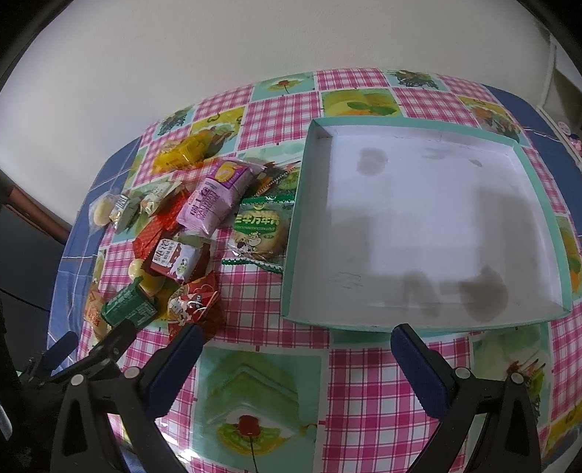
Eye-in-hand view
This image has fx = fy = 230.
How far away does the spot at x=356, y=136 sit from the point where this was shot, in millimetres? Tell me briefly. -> The camera sees the spot at x=356, y=136 at a depth of 259 millimetres.
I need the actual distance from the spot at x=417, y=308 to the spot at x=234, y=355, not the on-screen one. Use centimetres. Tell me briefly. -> Measured point to point, the spot at x=417, y=308 and the spot at x=234, y=355 are 16.3 centimetres apart.
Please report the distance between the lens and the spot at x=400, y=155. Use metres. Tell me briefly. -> The camera sees the spot at x=400, y=155 at a depth of 0.231 metres.
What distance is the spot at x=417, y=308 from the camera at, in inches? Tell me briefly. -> The spot at x=417, y=308 appears at a camera distance of 6.2 inches.
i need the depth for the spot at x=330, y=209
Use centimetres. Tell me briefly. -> The spot at x=330, y=209 lies at roughly 22.1 centimetres from the camera.
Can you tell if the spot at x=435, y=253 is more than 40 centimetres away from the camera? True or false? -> false
